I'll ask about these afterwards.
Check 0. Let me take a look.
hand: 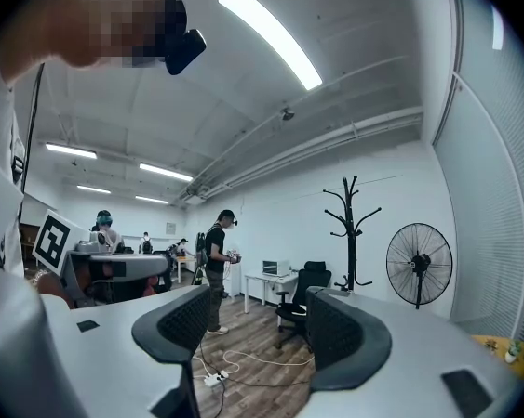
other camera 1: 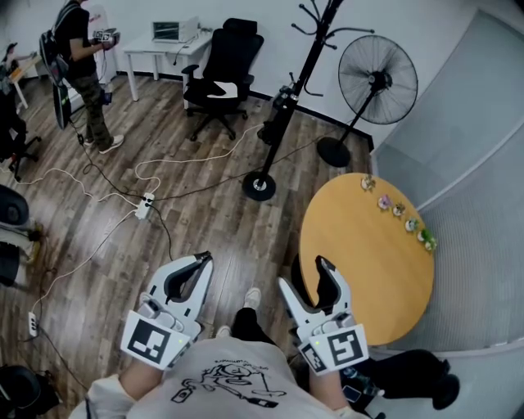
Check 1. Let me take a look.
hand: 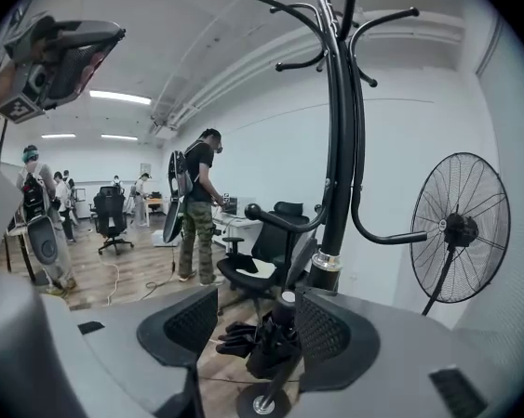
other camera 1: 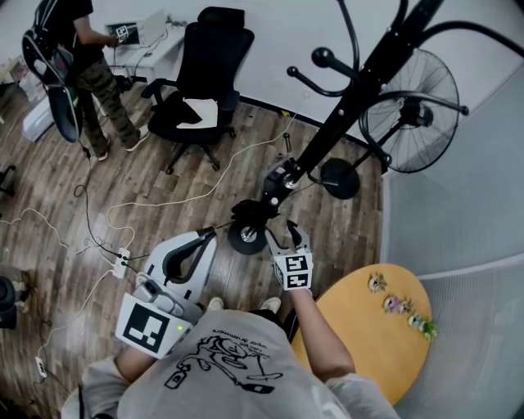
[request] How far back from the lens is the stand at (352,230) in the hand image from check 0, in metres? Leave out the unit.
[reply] 0.81
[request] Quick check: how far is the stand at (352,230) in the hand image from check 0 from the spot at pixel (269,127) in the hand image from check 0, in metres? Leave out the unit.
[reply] 2.56
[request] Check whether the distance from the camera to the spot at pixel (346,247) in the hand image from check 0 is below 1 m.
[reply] No.
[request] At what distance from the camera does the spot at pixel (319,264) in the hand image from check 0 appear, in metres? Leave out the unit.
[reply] 2.00
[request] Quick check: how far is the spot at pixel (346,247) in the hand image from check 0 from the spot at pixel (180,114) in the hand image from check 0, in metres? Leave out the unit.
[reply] 3.72
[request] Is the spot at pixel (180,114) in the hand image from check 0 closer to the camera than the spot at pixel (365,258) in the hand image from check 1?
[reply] No.
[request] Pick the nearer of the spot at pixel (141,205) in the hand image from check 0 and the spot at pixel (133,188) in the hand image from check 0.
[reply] spot at pixel (133,188) in the hand image from check 0
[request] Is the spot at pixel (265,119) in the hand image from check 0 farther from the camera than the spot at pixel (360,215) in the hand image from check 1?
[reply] Yes.
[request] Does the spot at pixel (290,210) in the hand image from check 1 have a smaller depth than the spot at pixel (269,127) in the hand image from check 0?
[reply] Yes.
